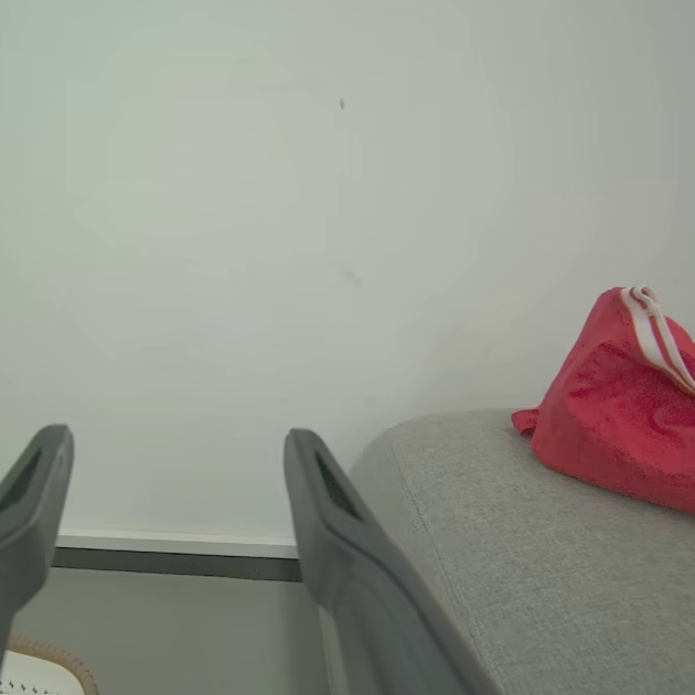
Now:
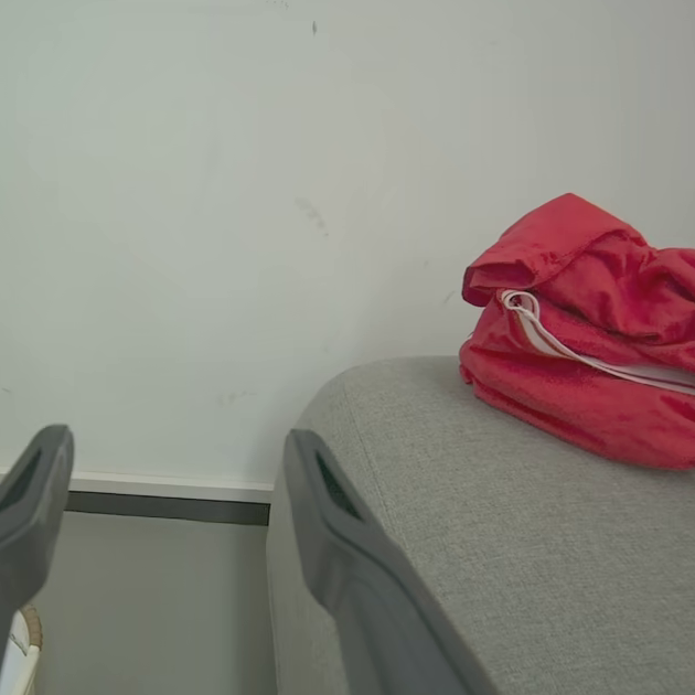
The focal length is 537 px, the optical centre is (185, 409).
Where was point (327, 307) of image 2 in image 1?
[367, 363]
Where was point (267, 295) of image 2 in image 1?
[307, 354]
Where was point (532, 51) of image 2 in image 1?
[556, 111]
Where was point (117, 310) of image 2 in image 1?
[162, 374]
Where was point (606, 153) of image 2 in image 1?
[640, 202]
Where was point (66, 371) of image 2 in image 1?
[113, 433]
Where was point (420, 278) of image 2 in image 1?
[460, 331]
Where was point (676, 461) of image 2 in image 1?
out of view
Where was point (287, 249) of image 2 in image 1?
[325, 310]
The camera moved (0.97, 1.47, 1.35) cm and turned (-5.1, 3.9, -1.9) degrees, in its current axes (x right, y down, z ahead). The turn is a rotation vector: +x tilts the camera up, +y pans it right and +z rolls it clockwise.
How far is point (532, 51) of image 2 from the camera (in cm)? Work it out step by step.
In image 1: (556, 111)
Lens distortion: too large to triangulate
Estimated depth ≈ 46.3 cm
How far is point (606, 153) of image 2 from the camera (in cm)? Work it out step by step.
In image 1: (640, 202)
Lens distortion: too large to triangulate
Estimated depth ≈ 50.0 cm
